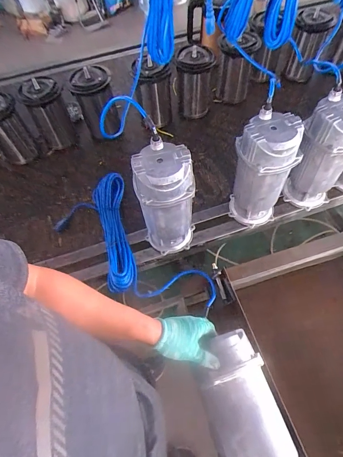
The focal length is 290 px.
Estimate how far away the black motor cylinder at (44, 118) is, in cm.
97.6
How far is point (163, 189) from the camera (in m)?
0.65
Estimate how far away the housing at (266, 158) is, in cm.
73.7
